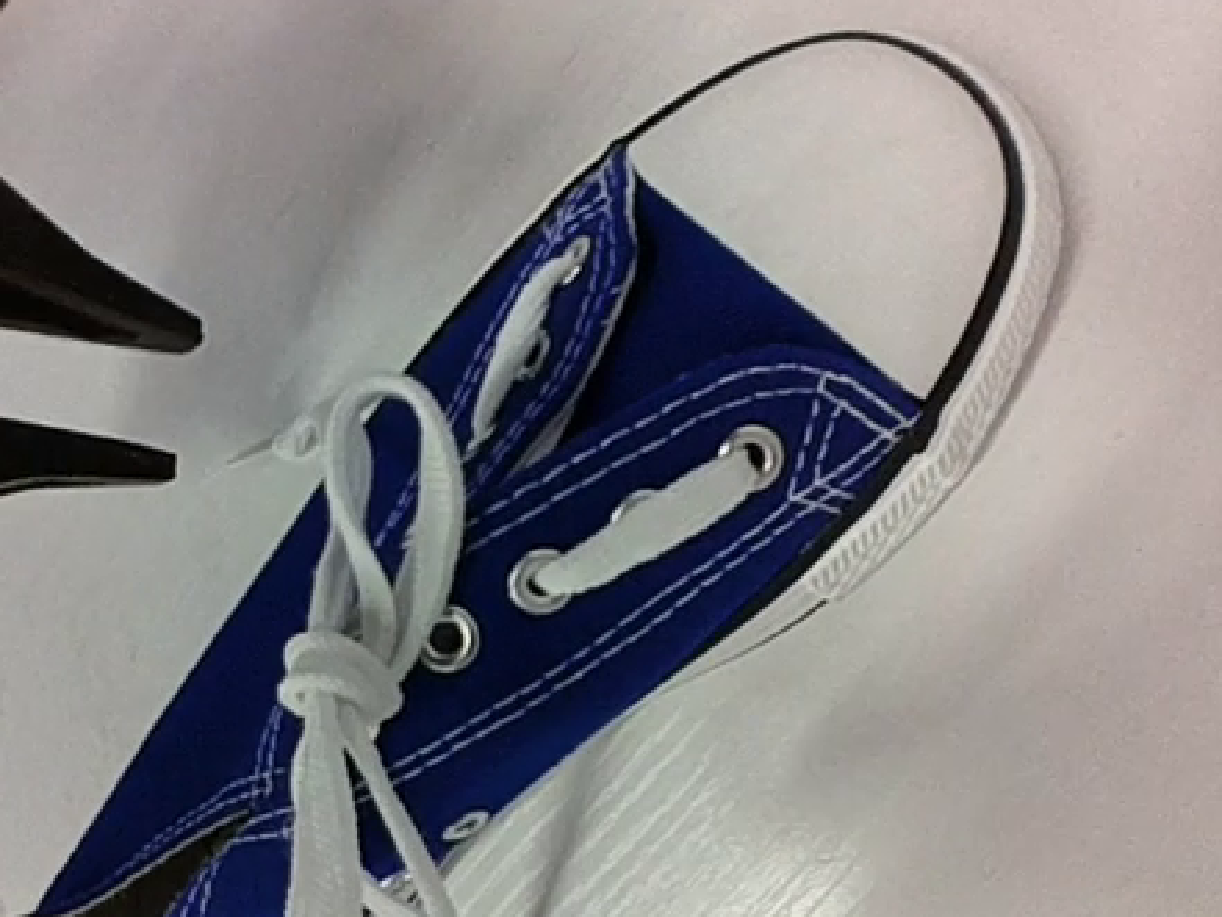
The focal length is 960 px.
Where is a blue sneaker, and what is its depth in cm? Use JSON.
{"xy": [744, 353], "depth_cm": 12.5}
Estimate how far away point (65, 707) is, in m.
0.280
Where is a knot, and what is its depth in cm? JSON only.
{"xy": [364, 680], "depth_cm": 13.3}
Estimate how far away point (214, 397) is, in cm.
25.2
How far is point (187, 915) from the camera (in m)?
0.151
